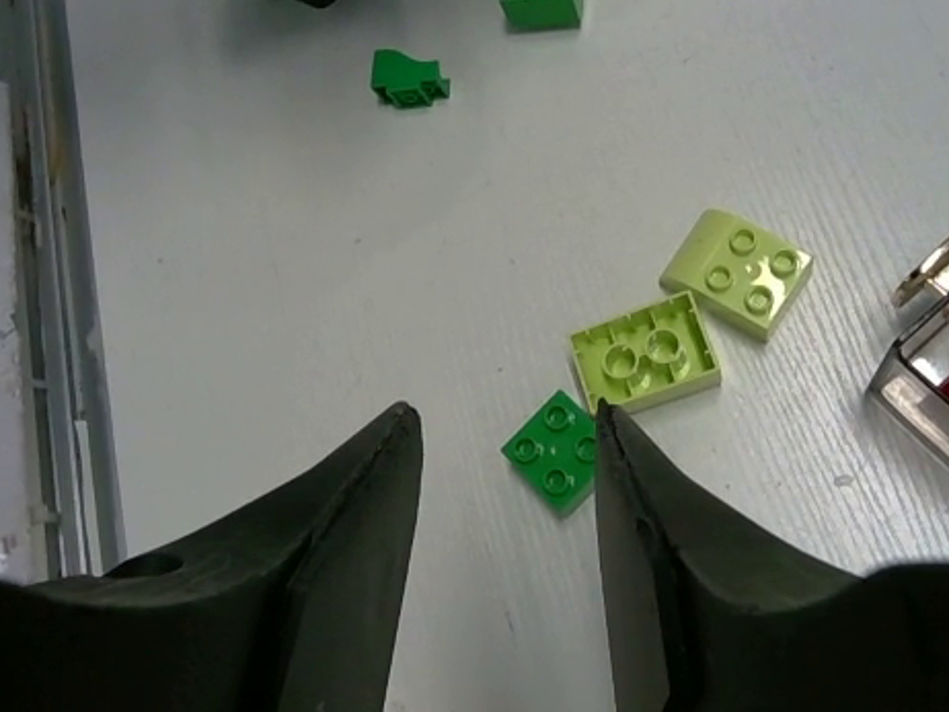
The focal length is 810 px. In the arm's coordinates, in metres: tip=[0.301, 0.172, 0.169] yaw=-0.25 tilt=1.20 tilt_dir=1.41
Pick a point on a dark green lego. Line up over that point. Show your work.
Dark green lego: pixel (405, 81)
Where the gripper would land: (620, 505)
Gap right in the picture ≈ -0.088 m
Gap up in the picture ≈ 0.182 m
Picture right, in the arm's axes = (cos(yaw), sin(yaw)) = (cos(-0.25), sin(-0.25)) = (0.969, -0.247)
Picture up, in the arm's axes = (-sin(yaw), cos(yaw)) = (0.247, 0.969)
Move = gap right × picture right + gap up × picture up = -0.088 × (0.969, -0.247) + 0.182 × (0.247, 0.969) = (-0.040, 0.198) m
New position = tip + move = (0.301, 0.172) + (-0.040, 0.198) = (0.261, 0.370) m
Distance to move = √((-0.040)² + 0.198²) = 0.202 m
Already lined up (within 0.02 m)? 0.202 ≥ 0.02, so no
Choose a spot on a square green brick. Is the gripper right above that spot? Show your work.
Square green brick: pixel (551, 450)
Where the gripper would land: (620, 505)
Gap right in the picture ≈ -0.022 m
Gap up in the picture ≈ 0.018 m
Picture right, in the arm's axes = (cos(yaw), sin(yaw)) = (cos(-0.25), sin(-0.25)) = (0.969, -0.247)
Picture up, in the arm's axes = (-sin(yaw), cos(yaw)) = (0.247, 0.969)
Move = gap right × picture right + gap up × picture up = -0.022 × (0.969, -0.247) + 0.018 × (0.247, 0.969) = (-0.017, 0.023) m
New position = tip + move = (0.301, 0.172) + (-0.017, 0.023) = (0.284, 0.195) m
Distance to move = √((-0.017)² + 0.023²) = 0.029 m
Lined up (within 0.02 m)? 0.029 ≥ 0.02, so no
